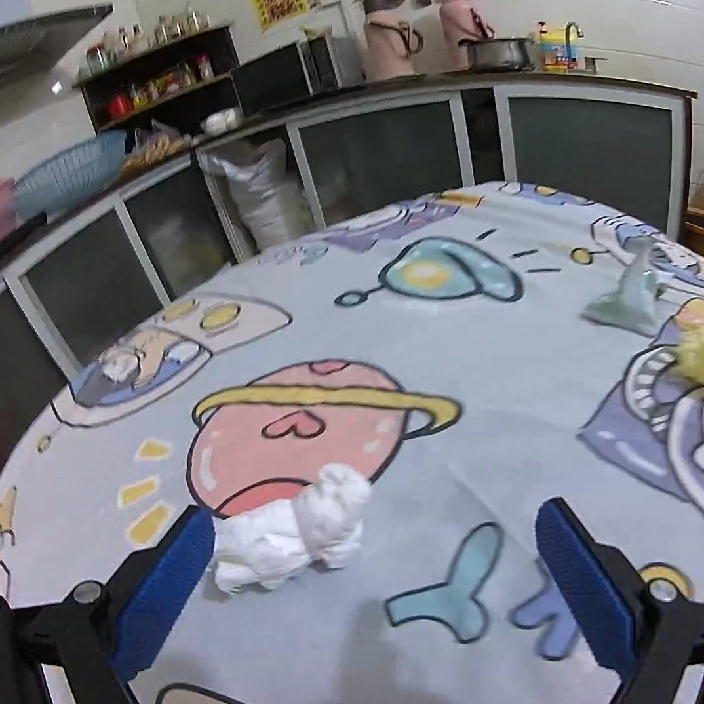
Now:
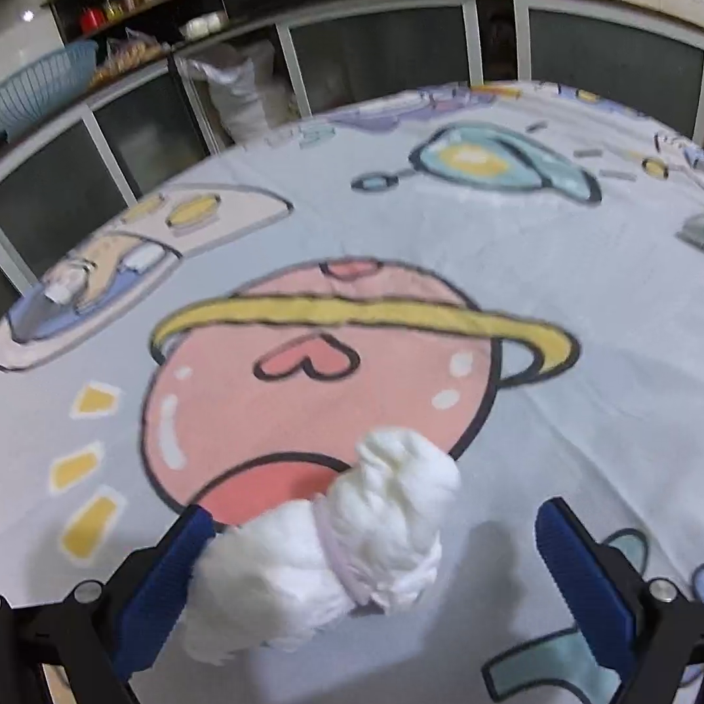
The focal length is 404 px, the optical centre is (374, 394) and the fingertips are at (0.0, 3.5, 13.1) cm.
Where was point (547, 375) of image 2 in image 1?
[437, 429]
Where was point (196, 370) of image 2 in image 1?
[224, 432]
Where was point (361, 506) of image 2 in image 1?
[319, 503]
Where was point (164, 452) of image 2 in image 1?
[202, 480]
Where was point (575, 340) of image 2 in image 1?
[460, 406]
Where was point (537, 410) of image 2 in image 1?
[428, 451]
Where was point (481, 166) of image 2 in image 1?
[430, 279]
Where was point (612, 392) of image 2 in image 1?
[484, 438]
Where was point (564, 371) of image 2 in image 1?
[449, 426]
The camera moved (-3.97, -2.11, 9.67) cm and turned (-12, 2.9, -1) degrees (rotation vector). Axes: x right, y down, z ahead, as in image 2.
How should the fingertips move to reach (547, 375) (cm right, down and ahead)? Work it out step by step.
Same point in image 1: (437, 429)
Lens distortion: too large to triangulate
Depth ≈ 14.7 cm
Right of the camera ≈ 6.7 cm
Down from the camera ≈ -0.8 cm
From the fingertips = (right, down, depth) − fingertips = (6.7, -0.8, 14.7) − (0.0, 3.5, 13.1) = (6.7, -4.3, 1.6) cm
Would the fingertips close on that exact spot? no
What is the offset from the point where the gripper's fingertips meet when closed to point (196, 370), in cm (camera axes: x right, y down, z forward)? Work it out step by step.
Same point in image 1: (224, 432)
Lens distortion: too large to triangulate
Depth ≈ 17.5 cm
Right of the camera ≈ -8.3 cm
Down from the camera ≈ -1.1 cm
From the fingertips = (right, down, depth) − fingertips = (-8.3, -1.1, 17.5) − (0.0, 3.5, 13.1) = (-8.3, -4.6, 4.4) cm
Would the fingertips close on that exact spot? no
